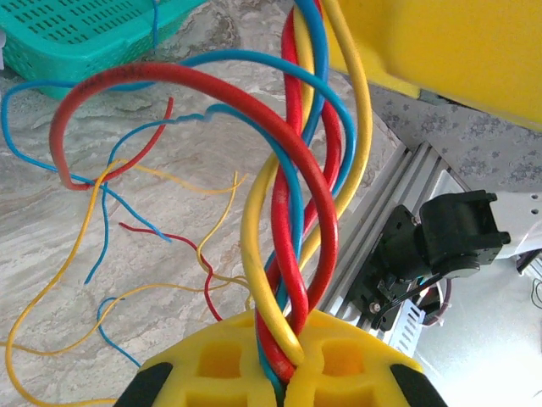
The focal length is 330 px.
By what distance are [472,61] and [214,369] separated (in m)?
0.080

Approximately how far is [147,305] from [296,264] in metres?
0.267

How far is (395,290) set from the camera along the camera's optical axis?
0.434 metres

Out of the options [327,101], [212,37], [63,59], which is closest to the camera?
[327,101]

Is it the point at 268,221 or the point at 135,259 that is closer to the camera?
the point at 135,259

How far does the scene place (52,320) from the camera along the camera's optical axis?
253 mm

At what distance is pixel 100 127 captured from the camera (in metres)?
0.336

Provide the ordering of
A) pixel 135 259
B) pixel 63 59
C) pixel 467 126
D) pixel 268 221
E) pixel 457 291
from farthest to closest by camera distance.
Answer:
pixel 467 126 → pixel 457 291 → pixel 268 221 → pixel 135 259 → pixel 63 59

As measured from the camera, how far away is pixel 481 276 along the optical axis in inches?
22.18

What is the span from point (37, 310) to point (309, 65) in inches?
11.31

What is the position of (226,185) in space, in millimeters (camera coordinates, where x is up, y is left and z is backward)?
(22, 56, -384)

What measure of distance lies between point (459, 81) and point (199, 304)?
296 mm

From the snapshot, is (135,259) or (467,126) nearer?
(135,259)

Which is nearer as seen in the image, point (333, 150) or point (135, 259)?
point (333, 150)

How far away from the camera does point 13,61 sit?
0.288 meters

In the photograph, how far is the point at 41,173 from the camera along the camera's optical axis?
11.46 inches

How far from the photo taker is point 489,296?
1.809ft

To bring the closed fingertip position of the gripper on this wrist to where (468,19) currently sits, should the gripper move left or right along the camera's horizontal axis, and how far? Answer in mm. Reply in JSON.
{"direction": "right", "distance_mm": 34}

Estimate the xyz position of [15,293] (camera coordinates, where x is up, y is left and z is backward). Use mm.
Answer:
(-68, 196, -249)

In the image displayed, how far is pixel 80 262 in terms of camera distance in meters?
0.279

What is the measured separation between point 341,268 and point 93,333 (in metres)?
0.287

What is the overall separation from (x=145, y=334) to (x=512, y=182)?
2.207 ft

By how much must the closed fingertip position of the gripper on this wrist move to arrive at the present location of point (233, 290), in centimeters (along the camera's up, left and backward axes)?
(-5.2, 4.4, -24.3)

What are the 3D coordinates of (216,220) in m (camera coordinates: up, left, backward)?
(-0.018, 0.063, -0.360)

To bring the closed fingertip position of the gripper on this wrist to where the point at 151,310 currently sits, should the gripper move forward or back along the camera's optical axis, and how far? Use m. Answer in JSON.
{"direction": "forward", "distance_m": 0.198}

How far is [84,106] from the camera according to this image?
0.337 m

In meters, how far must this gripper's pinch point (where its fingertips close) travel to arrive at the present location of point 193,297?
0.240
